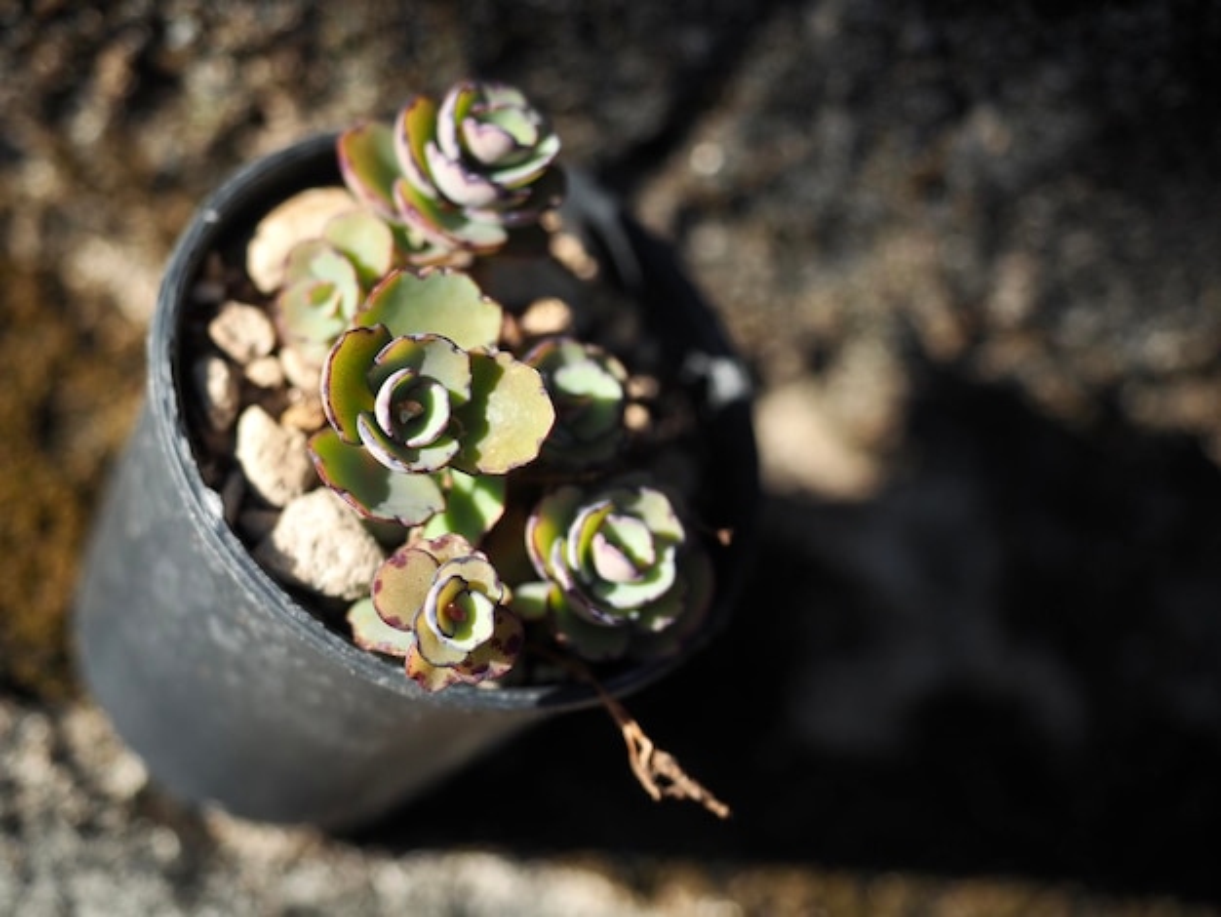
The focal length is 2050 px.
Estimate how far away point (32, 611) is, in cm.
30.6
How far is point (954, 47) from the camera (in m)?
0.302
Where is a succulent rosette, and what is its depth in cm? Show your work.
Position in the image: (426, 400)
Opposite edges: (383, 519), (469, 278)
Size in the image = sqrt((469 - 383)**2 + (519 - 278)**2) = 256 px
Real size ~ 2.8 cm
Depth = focal length * real size / size in the image = 2050 * 2.8 / 256 = 22.4 cm
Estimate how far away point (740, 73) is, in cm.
31.1
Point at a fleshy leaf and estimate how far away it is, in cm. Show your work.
Position in the image: (433, 307)
Opposite edges: (367, 299), (502, 317)
Size in the image = sqrt((502 - 367)**2 + (317 - 299)**2) = 136 px
Real size ~ 1.5 cm
Depth = focal length * real size / size in the image = 2050 * 1.5 / 136 = 22.6 cm
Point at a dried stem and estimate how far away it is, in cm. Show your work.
Position in the image: (648, 754)
Opposite edges: (549, 654), (716, 816)
Size in the image = sqrt((716 - 549)**2 + (816 - 654)**2) = 233 px
Real size ~ 2.7 cm
Depth = focal length * real size / size in the image = 2050 * 2.7 / 233 = 23.8 cm
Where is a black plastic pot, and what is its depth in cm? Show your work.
Position in the image: (256, 640)
Opposite edges: (121, 734), (683, 283)
Size in the image = sqrt((683 - 121)**2 + (734 - 283)**2) = 721 px
Real size ~ 9.0 cm
Depth = focal length * real size / size in the image = 2050 * 9.0 / 721 = 25.6 cm
